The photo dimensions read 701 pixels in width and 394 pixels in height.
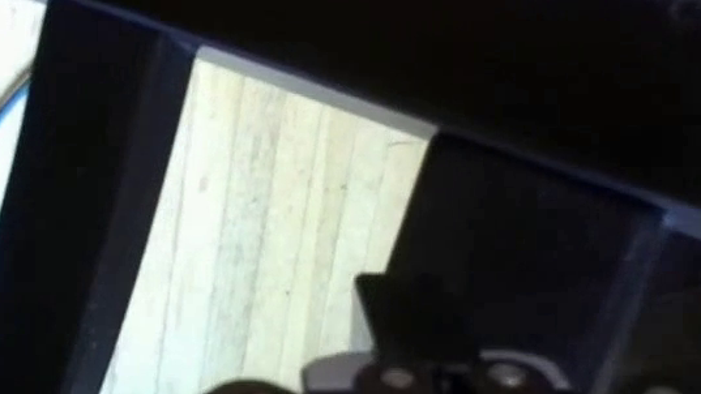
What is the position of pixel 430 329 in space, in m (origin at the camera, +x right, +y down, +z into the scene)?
(0.012, 0.020, 0.145)

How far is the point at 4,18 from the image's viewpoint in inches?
33.42

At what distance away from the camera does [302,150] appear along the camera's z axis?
3.804 feet

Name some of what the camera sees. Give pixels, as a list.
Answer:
- dark crossbar [518, 238]

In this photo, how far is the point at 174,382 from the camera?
44.85 inches

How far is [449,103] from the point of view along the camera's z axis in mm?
188

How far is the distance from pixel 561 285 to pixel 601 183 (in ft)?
0.062

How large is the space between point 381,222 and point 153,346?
370 millimetres

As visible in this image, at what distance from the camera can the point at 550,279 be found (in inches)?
6.89

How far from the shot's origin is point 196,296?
1.119m

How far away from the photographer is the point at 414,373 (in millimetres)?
129

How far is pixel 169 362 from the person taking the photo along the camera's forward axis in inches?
44.16

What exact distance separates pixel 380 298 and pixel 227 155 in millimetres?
943

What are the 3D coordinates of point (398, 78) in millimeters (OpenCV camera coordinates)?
(9, -24, 195)
